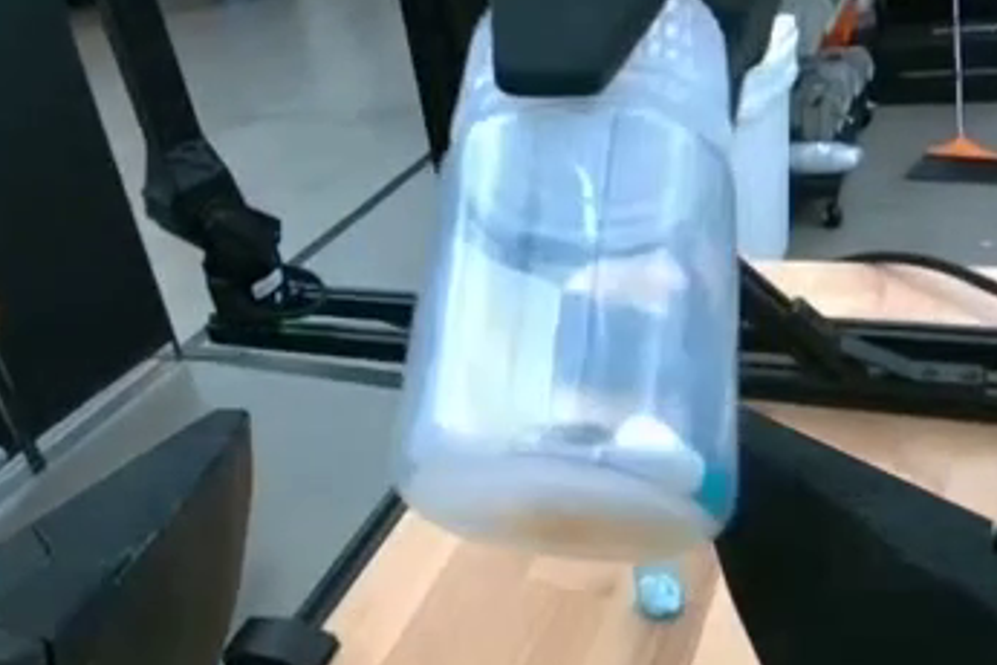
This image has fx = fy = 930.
1. Is the white bottle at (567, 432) inside 1 centimeter of the manipulator's finger tips?
a. Yes
b. No
b
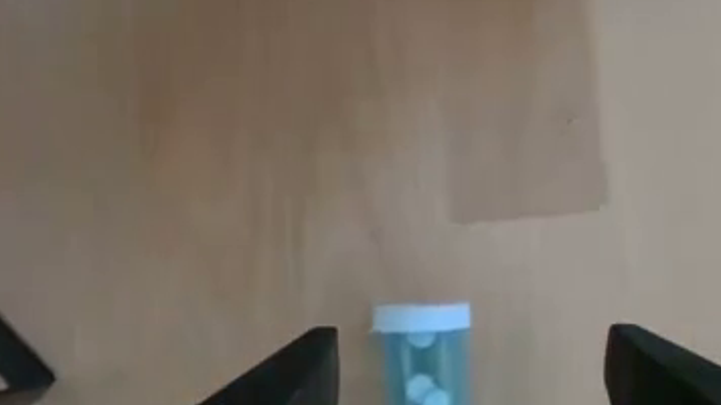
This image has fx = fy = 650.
2. Is the blue bottle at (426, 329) inside 20 centimeters of the manipulator's finger tips?
a. No
b. Yes
b
